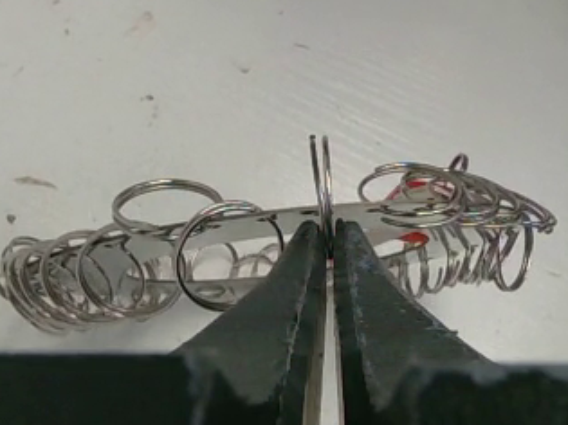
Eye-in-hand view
Query: What's the depth of point column 258, row 294 in this frame? Roughly is fine.
Result: Around 4in.
Query: Estimate the distance that separates point column 26, row 107 and point column 368, row 292. Roughly is fine.
Result: Looks like 9in.
Query: Which has the lower depth value, point column 307, row 280 or point column 26, row 107?
Result: Point column 307, row 280 is closest.
